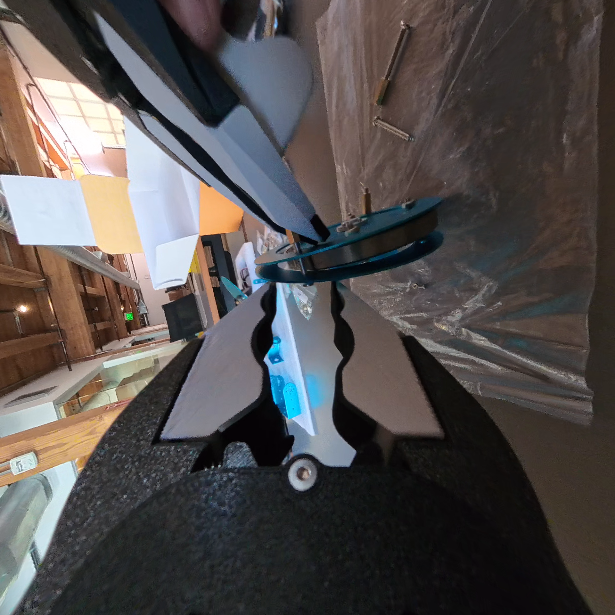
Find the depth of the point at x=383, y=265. 4.6 inches.
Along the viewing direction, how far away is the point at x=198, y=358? 3.3 inches.
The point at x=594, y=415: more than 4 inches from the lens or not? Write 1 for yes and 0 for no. 1
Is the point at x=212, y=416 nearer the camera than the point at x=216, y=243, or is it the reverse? The point at x=212, y=416.
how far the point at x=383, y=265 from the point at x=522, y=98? 4.2 inches.
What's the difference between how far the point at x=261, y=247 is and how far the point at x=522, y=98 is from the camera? 13.2 inches.
